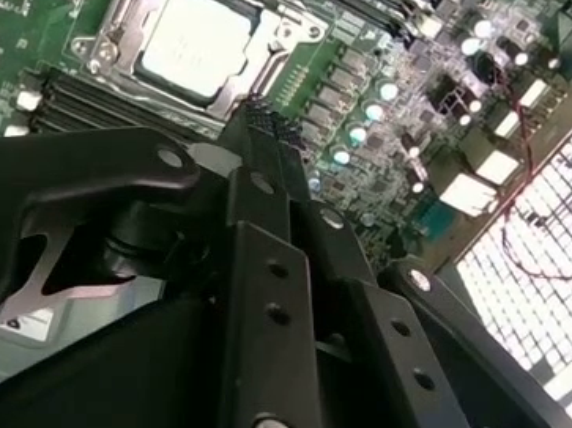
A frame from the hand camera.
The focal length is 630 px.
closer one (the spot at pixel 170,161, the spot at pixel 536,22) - the spot at pixel 170,161
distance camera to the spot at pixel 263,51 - 11.3 in
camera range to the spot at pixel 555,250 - 10.7 in
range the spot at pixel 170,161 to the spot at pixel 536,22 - 9.6 in
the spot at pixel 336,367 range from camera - 3.6 in
